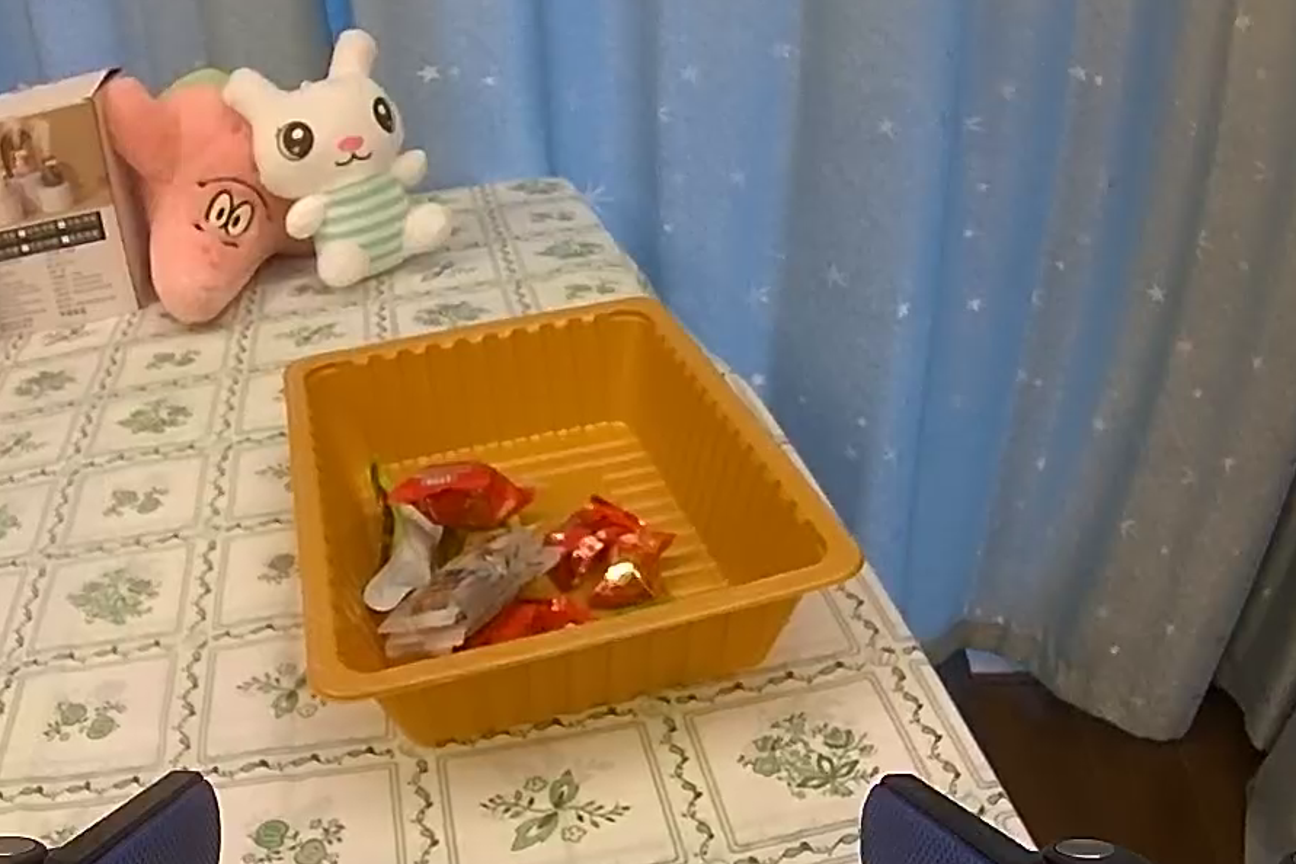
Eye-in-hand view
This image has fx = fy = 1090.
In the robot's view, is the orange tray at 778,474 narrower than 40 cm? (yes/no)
yes

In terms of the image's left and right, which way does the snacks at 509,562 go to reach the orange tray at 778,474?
right

